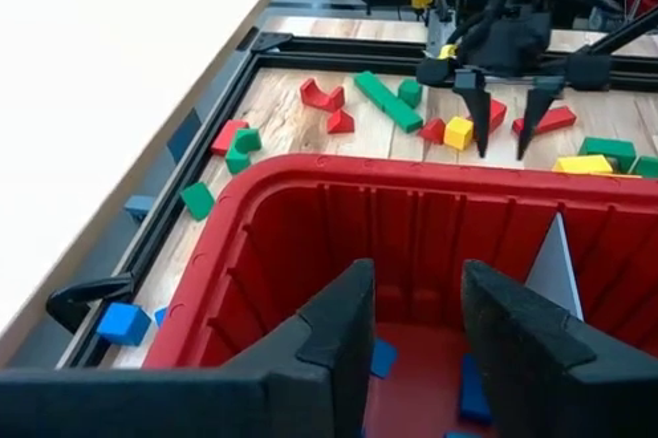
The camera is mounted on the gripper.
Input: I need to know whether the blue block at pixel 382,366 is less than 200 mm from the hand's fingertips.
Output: no
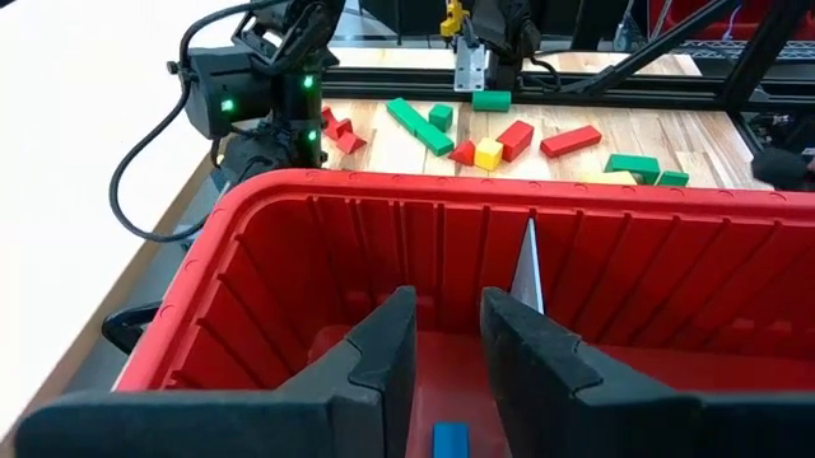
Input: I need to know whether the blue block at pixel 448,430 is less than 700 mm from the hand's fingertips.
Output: yes
